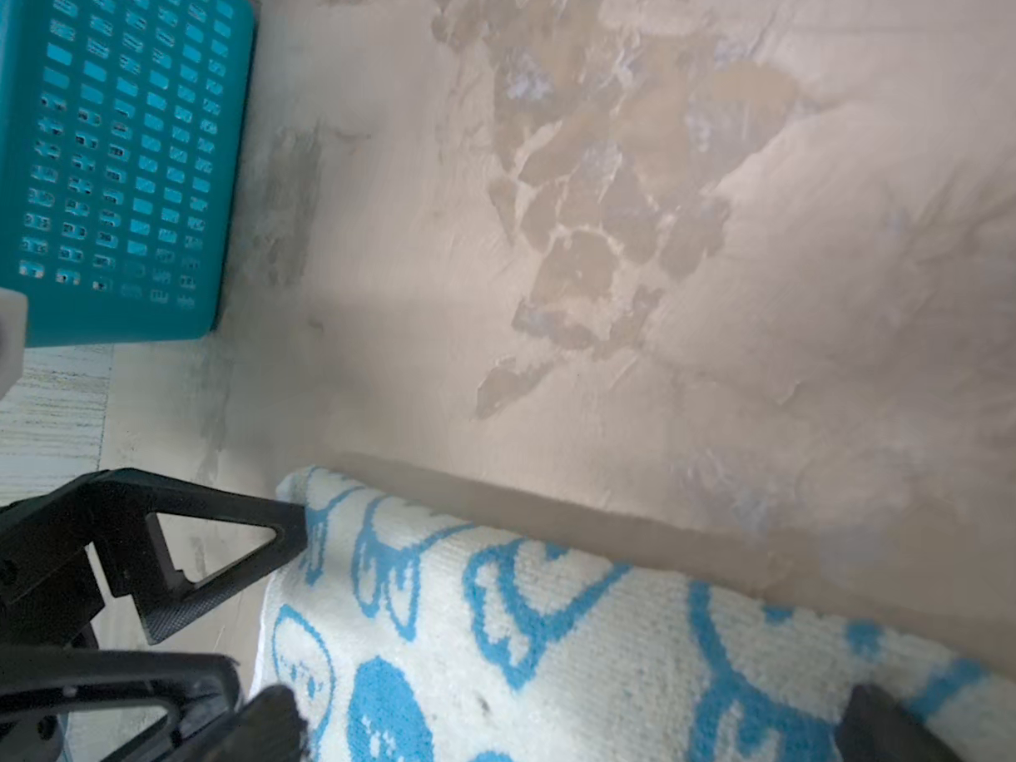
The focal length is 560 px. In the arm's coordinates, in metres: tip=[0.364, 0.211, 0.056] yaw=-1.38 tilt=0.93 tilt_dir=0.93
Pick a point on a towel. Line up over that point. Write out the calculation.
Towel: at (561, 647)
Spot straight below the gripper: (658, 685)
Offset right in the image ≈ -0.025 m
Offset up in the image ≈ 0.004 m
Image right, in the arm's axes = (cos(yaw), sin(yaw)) = (cos(-1.38), sin(-1.38)) = (0.190, -0.982)
Image up, in the arm's axes = (-sin(yaw), cos(yaw)) = (0.982, 0.190)
Move = offset right · image right + offset up · image up = -0.025 · (0.190, -0.982) + 0.004 · (0.982, 0.190) = (-0.001, 0.025) m
Goal = tip + move = (0.364, 0.211) + (-0.001, 0.025) = (0.363, 0.236) m
Length of the move = √((-0.001)² + 0.025²) = 0.025 m
Lined up to begin with (within 0.02 m)? 0.025 ≥ 0.02, so no
